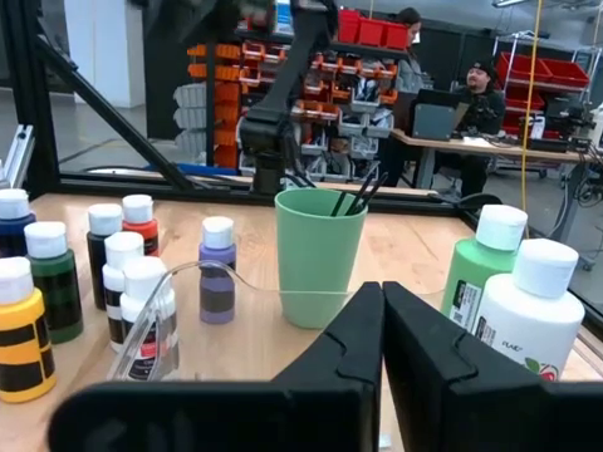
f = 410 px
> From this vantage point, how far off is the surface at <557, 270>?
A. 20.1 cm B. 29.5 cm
A. 20.1 cm
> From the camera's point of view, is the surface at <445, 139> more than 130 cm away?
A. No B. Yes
B. Yes
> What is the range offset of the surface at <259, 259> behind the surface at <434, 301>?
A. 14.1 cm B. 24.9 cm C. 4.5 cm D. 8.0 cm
D. 8.0 cm
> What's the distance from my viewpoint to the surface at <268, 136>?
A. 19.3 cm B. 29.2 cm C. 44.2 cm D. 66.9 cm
D. 66.9 cm
